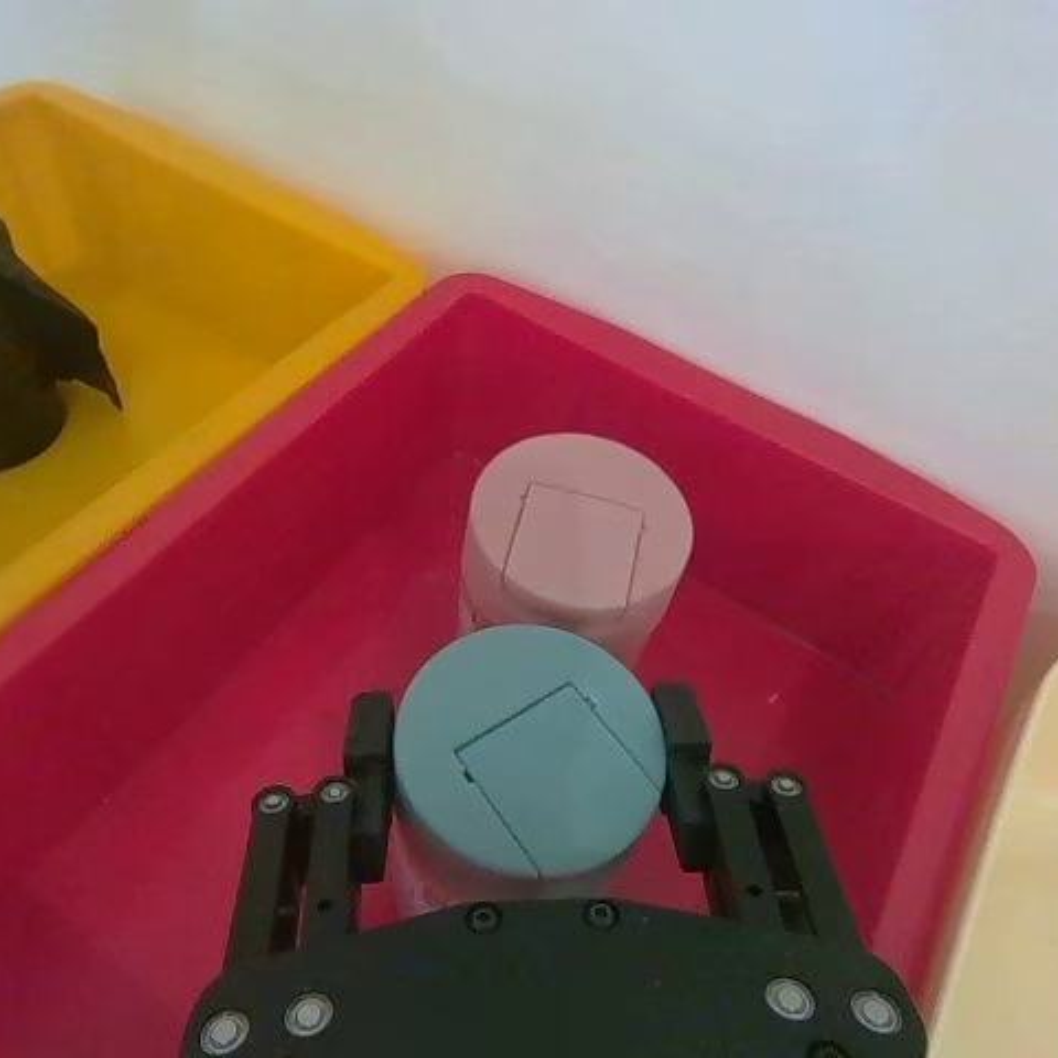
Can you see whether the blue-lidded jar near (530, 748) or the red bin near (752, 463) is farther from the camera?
The red bin.
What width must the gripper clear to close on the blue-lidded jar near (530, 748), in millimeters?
51mm.
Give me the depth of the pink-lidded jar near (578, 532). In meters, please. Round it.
0.19m.
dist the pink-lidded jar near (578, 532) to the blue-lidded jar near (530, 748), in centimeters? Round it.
5cm.
